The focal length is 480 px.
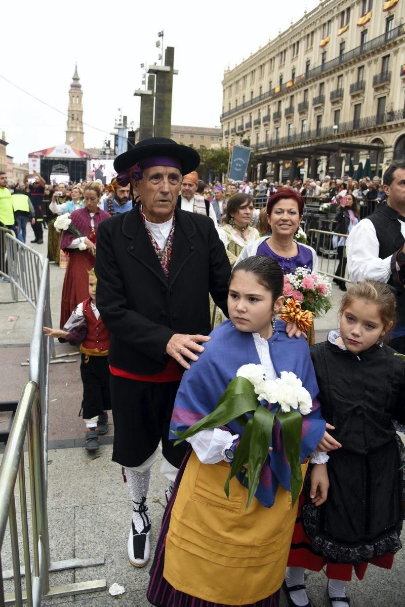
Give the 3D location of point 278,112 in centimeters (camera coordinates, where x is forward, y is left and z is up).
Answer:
(6347, -1001, 2531)

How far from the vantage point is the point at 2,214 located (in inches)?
375

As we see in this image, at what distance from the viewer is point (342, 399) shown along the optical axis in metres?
2.08

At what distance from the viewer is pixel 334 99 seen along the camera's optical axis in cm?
4925

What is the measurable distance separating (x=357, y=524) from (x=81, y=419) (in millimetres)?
2654

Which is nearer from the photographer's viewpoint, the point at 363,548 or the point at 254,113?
the point at 363,548

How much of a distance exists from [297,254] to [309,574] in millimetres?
1891

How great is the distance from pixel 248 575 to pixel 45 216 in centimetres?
1924

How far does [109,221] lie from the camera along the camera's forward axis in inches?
94.3

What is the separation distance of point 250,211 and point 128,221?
275 cm

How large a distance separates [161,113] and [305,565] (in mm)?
9881

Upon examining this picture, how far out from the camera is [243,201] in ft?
16.0

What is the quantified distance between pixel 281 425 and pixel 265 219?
3023mm

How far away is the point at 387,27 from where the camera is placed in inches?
1639

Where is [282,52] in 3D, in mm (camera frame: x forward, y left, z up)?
(62844, -10441, 32882)

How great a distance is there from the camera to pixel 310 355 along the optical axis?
6.78 feet

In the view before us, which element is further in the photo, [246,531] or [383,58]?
[383,58]

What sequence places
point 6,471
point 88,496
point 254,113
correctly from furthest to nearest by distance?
point 254,113, point 88,496, point 6,471

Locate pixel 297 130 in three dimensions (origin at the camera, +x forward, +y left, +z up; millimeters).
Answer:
(58031, -11478, 20937)

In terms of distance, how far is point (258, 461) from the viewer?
1621 mm

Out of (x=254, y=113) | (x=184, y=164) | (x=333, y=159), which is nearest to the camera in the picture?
(x=184, y=164)

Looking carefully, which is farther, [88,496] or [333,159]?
[333,159]

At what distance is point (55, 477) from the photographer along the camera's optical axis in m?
3.24
